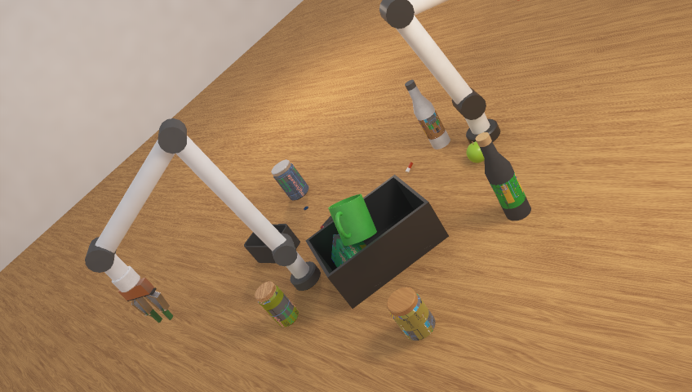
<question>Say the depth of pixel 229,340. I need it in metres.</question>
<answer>1.48 meters</answer>
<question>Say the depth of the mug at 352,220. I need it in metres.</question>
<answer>1.31 meters</answer>
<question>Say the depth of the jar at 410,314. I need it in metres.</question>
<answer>1.09 meters</answer>
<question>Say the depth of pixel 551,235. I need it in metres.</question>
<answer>1.16 meters</answer>
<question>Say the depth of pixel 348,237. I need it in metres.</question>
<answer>1.30 meters</answer>
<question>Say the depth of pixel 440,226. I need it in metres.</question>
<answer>1.31 meters</answer>
